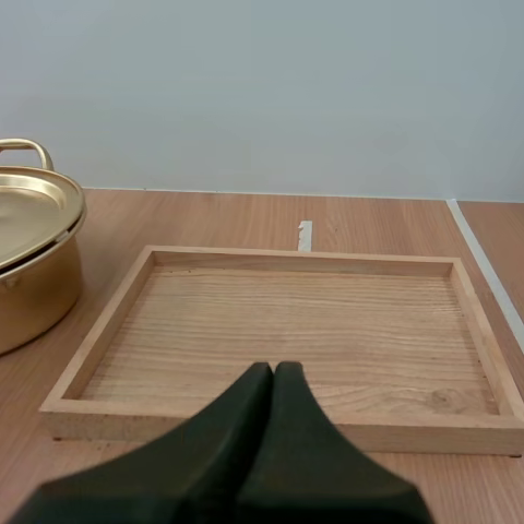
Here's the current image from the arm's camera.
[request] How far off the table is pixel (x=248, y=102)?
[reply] 10 cm
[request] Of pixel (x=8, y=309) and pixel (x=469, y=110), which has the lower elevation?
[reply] Pixel (x=8, y=309)
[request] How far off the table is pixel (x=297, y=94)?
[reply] 11 cm
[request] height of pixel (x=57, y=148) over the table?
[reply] 5 cm
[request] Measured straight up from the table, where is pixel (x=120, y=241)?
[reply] 0 cm
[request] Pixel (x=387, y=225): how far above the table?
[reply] 0 cm
